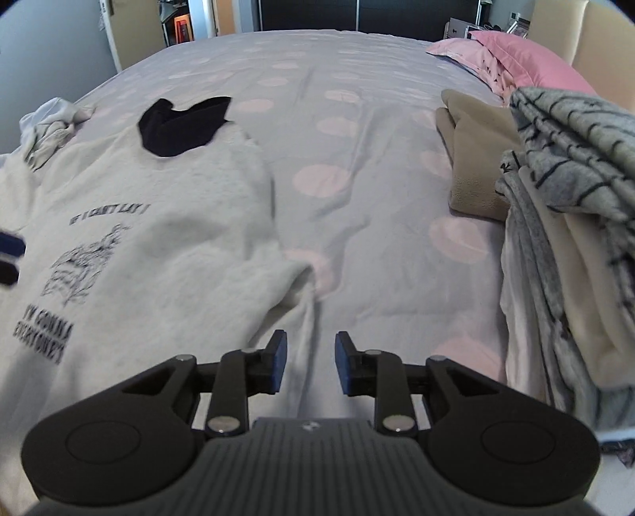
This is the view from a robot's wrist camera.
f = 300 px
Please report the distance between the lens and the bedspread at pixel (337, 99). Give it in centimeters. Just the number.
51.5
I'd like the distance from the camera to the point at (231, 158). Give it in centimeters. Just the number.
33.3
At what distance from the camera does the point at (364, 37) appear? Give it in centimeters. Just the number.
98.2
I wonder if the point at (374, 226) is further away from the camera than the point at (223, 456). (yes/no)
yes
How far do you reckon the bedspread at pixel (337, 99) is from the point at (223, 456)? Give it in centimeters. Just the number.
59.3
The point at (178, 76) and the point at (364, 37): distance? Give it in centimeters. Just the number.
79.7
